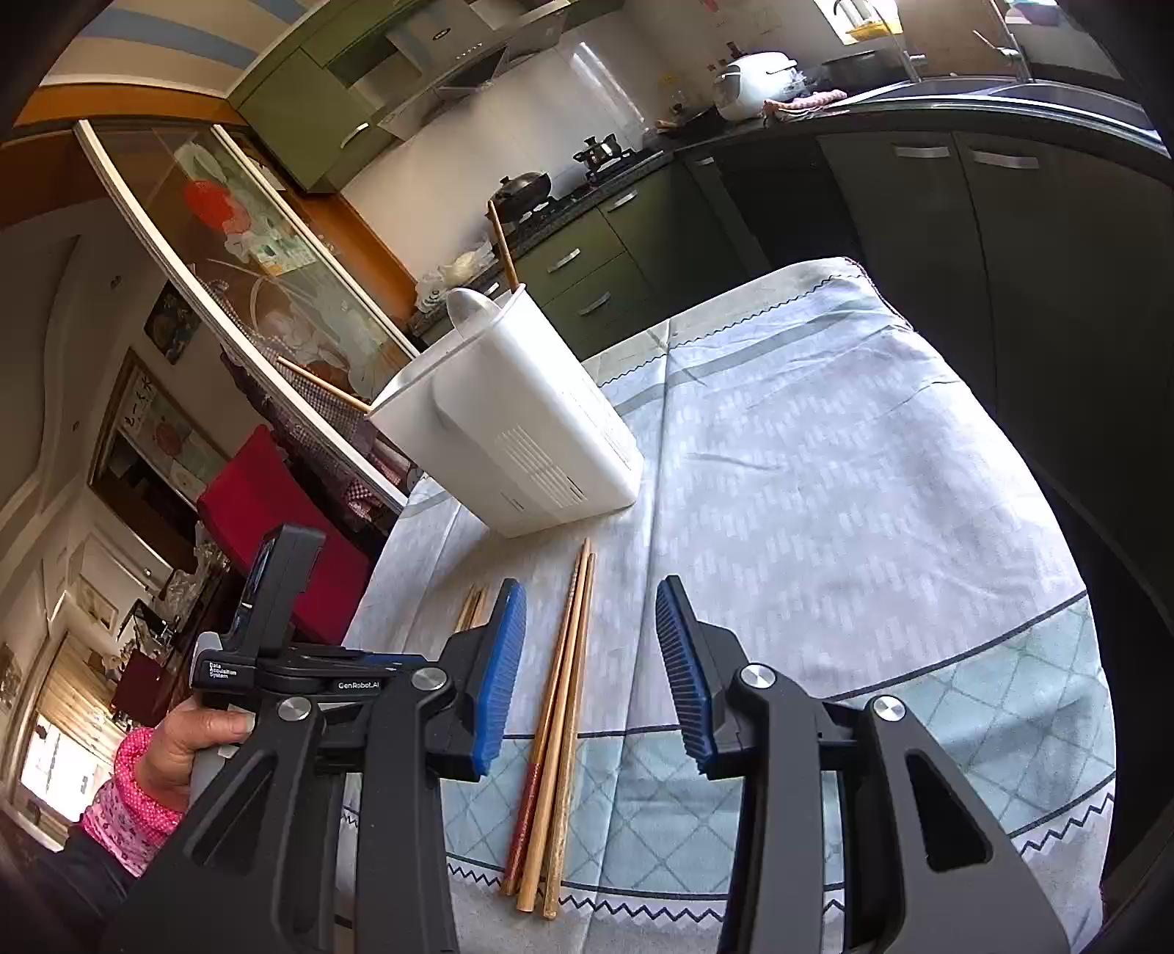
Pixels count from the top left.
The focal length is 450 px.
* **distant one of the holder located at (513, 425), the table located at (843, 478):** The holder.
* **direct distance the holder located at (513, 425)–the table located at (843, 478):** 197 mm.
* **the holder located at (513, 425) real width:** 184 mm.
